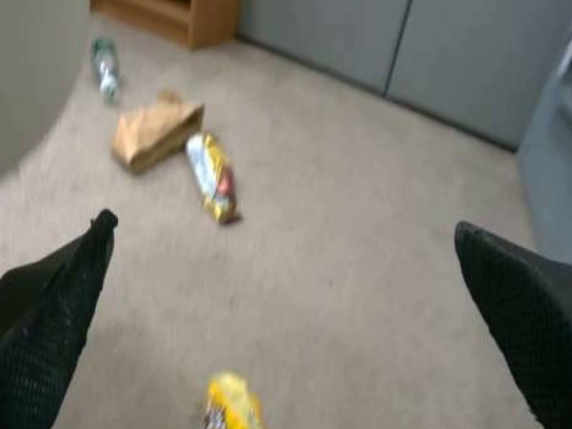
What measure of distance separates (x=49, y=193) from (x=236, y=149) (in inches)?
12.84

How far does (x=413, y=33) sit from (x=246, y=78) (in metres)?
0.501

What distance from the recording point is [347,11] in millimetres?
1244

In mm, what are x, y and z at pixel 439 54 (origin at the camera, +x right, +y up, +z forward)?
(432, 340, 1188)

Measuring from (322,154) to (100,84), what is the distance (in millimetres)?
450

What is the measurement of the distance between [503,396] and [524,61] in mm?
917

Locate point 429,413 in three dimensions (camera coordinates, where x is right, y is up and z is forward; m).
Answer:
(0.134, -0.141, 0.382)

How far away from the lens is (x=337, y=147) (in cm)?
85.8

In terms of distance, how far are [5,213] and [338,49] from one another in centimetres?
104.9

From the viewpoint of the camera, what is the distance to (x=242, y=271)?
472 mm

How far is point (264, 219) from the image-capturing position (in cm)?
57.2

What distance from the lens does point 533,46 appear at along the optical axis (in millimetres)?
1104

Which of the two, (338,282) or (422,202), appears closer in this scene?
(338,282)

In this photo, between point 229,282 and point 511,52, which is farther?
point 511,52

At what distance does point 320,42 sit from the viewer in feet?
4.273

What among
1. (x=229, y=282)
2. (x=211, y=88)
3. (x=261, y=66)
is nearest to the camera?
(x=229, y=282)

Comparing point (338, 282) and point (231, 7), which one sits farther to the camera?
point (231, 7)

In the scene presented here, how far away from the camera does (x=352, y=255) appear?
55.8 cm

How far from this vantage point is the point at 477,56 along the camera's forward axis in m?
1.155

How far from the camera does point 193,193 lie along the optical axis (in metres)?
0.580

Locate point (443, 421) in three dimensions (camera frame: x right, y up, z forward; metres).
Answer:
(0.147, -0.146, 0.380)

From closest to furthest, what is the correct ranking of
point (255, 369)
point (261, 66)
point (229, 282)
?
point (255, 369) < point (229, 282) < point (261, 66)

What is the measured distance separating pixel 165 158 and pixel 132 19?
0.717m
